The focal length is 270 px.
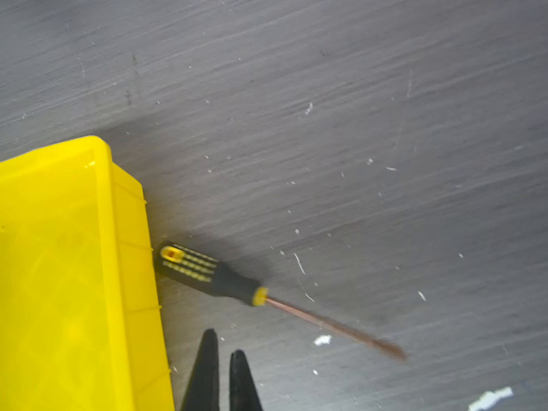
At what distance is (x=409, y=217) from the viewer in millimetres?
231

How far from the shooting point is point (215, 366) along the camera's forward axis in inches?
3.27

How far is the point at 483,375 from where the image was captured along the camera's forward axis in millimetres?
204

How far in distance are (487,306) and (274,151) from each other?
19.2 centimetres

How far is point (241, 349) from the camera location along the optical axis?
21.1 cm

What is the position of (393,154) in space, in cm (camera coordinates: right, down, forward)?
(9.8, -4.0, 24.4)

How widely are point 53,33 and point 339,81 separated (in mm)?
344

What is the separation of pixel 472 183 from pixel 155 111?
28.8cm

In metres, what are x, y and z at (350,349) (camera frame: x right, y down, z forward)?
(0.055, 0.100, 0.211)

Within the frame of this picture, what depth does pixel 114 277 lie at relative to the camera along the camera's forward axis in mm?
160

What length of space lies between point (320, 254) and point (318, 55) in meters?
0.18

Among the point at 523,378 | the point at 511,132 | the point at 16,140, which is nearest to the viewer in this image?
the point at 523,378

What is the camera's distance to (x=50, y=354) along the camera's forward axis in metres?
0.22

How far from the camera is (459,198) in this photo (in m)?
0.23

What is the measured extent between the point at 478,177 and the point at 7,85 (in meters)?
0.49

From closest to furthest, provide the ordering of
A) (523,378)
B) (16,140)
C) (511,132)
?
(523,378), (511,132), (16,140)

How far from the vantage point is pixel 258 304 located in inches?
8.55

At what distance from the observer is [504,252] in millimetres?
221

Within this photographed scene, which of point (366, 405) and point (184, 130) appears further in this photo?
point (184, 130)

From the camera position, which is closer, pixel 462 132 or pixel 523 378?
pixel 523 378

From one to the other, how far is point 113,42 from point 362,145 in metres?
0.29

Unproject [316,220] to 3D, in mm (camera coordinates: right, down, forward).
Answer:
(34, 12, 234)

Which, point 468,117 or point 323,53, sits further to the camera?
point 323,53
